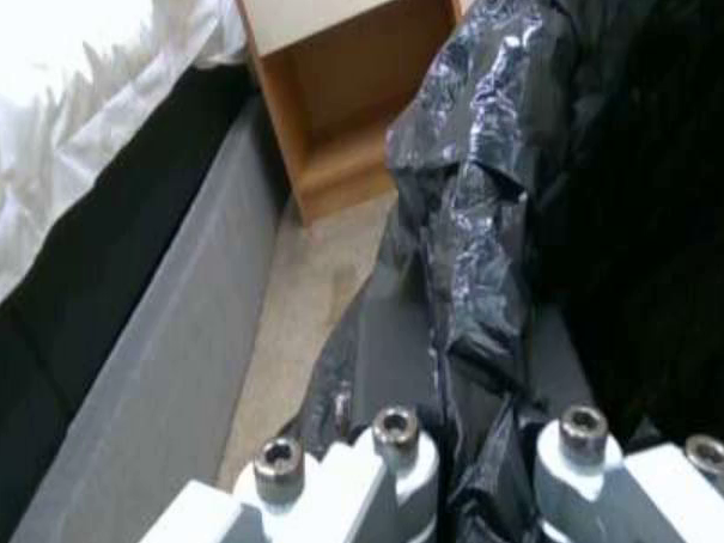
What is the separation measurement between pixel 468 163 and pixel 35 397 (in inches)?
20.99

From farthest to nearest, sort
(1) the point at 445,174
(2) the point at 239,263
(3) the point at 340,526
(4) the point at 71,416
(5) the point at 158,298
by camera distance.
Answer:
(2) the point at 239,263 > (5) the point at 158,298 > (4) the point at 71,416 > (1) the point at 445,174 > (3) the point at 340,526

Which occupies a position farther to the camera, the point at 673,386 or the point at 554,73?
the point at 673,386

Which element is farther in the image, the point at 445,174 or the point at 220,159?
the point at 220,159

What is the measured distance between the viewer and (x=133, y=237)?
2.458 feet

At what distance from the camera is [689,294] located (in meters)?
0.184

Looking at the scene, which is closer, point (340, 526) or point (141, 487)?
point (340, 526)

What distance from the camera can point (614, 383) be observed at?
187 mm

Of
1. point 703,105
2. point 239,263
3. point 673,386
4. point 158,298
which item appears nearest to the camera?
point 703,105

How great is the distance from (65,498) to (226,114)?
81.7 centimetres

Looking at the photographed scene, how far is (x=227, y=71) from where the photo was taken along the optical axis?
4.195 ft

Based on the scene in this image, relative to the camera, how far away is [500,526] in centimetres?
8.7

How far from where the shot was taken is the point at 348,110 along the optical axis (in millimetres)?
1493

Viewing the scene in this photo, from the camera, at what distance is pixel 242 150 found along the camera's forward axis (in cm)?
113.3

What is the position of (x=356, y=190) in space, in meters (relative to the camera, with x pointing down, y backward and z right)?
(-0.127, -1.234, -0.010)

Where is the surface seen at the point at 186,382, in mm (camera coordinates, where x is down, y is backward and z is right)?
(102, -726, -214)

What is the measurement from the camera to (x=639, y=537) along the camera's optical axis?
0.074 m

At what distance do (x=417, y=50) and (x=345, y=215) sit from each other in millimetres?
418

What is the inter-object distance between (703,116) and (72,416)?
57.5 cm

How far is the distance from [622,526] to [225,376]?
0.796 m

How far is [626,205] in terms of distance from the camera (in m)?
0.158

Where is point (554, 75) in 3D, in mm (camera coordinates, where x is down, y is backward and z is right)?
(-28, -111, 37)

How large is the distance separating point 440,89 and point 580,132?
0.030 meters
